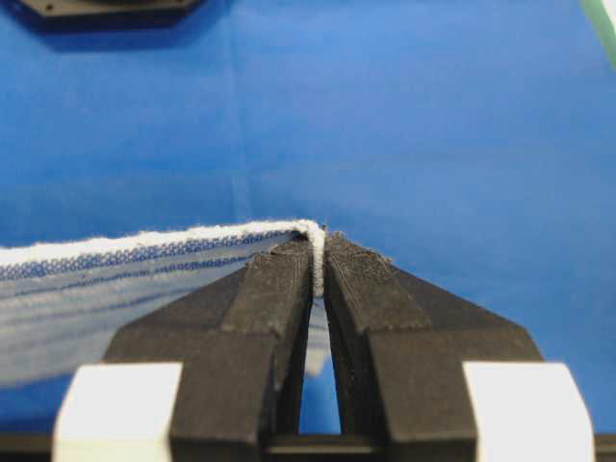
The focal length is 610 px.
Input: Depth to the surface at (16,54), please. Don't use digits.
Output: Forty centimetres.
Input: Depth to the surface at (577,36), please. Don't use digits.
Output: Forty-three centimetres.
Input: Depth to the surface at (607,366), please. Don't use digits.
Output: Thirty-two centimetres.
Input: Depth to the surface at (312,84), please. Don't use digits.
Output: Forty centimetres.
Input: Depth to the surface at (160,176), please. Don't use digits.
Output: Thirty-six centimetres.
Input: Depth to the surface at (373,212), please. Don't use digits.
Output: Thirty-six centimetres.
